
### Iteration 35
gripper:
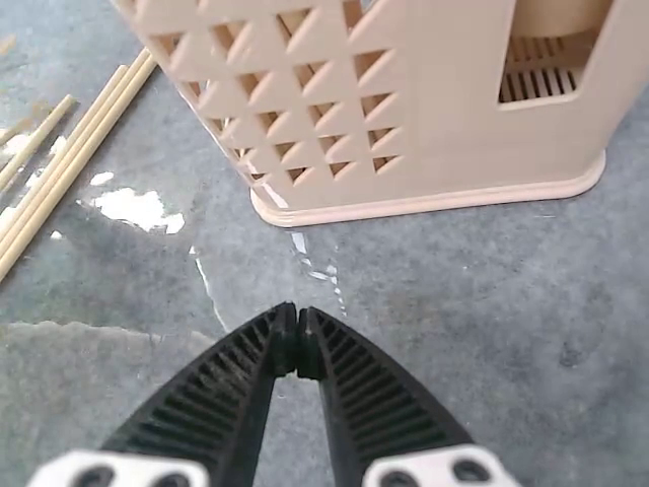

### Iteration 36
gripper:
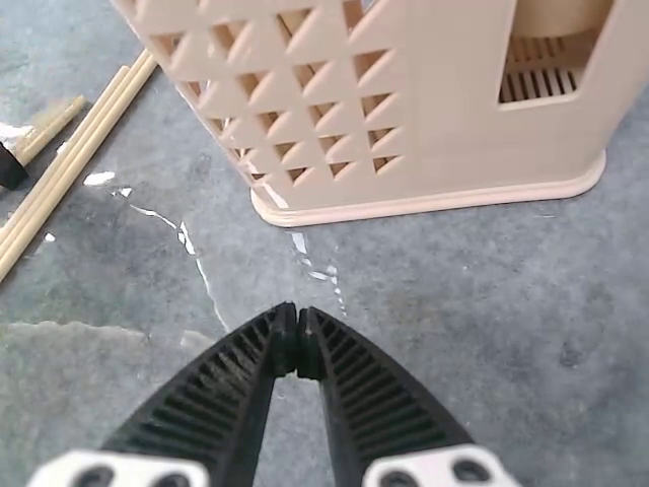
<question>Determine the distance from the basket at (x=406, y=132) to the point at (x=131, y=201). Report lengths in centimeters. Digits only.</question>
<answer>14.5</answer>
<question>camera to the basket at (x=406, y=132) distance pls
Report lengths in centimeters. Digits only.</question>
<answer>14.4</answer>
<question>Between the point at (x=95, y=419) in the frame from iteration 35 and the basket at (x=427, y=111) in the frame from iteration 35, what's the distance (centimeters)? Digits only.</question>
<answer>16.8</answer>
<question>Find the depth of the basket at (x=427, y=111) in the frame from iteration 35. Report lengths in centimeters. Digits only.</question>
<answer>13.5</answer>
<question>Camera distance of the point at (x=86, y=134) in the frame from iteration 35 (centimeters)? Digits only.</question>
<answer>24.2</answer>
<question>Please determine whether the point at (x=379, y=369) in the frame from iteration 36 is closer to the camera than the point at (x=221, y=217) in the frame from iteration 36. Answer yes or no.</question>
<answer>Yes</answer>
